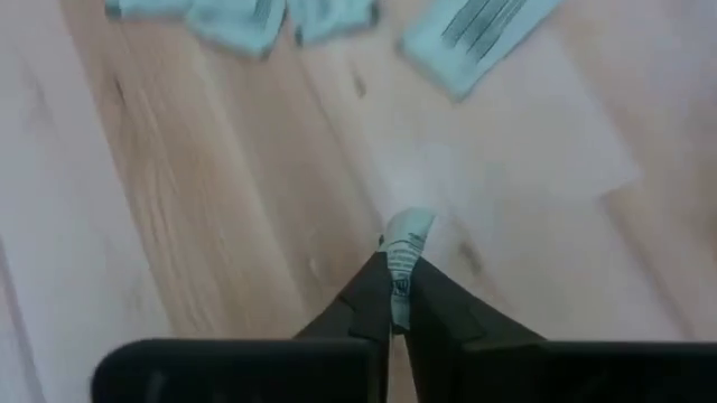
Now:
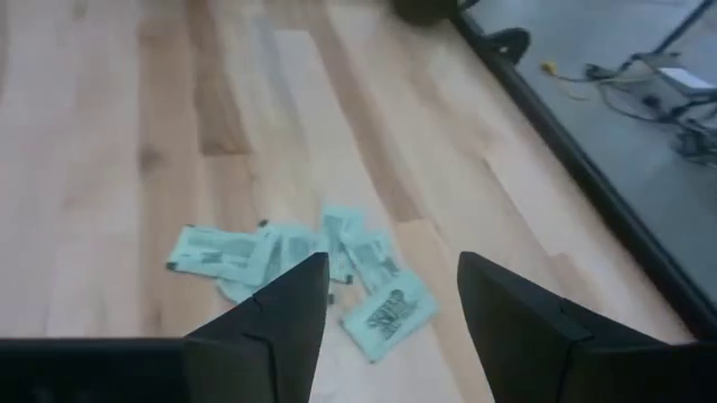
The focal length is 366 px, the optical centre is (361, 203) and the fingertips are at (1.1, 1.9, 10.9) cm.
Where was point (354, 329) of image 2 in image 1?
[424, 50]
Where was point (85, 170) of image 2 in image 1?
out of view
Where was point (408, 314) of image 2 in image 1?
[512, 11]
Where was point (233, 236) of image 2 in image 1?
out of view
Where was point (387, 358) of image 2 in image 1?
[479, 90]
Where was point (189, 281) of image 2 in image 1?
[149, 30]
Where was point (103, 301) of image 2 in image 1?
[37, 83]
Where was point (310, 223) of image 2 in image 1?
out of view
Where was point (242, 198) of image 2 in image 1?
out of view
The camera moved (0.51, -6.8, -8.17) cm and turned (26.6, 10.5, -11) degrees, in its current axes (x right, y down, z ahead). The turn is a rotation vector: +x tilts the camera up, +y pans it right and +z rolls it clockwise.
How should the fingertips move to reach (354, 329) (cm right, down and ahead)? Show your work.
Match in image 1: (424, 50)
Lens distortion: small
Without the rotation = (424, 50) rotated by (-26.6, -10.5, 11) degrees = (363, 236)
Disparity in y = 236 − 329 = -93 px
Pixels from centre = 236 − 203 = 33 px
Depth = (focal length × move down − pixels from centre × move ahead) / disparity = (366 × (-6.8) − 33 × (-8.17)) / (-93) = (-2488.8 − (-269.61)) / (-93) = -2219.19 / (-93) = 23.9 cm
Right of the camera = (x − centre x) × depth / focal length = (354 − 361) × 23.9 / 366 = -0.5 cm
Down from the camera = (y − centre y) × depth / focal length = (329 − 203) × 23.9 / 366 = 8.2 cm
Offset = (right, down, depth) − fingertips = (-0.5, 8.2, 23.9) − (1.1, 1.9, 10.9) = (-1.6, 6.3, 13.0) cm
Between the fingers? no
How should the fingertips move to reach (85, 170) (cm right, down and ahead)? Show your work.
Match in image 1: out of view, so can't triangulate
Depth ≈ 25.3 cm
Right of the camera ≈ -19.3 cm
Down from the camera ≈ -2.3 cm
Offset = (right, down, depth) − fingertips = (-19.3, -2.3, 25.3) − (1.1, 1.9, 10.9) = (-20.4, -4.2, 14.4) cm
Between the fingers? no
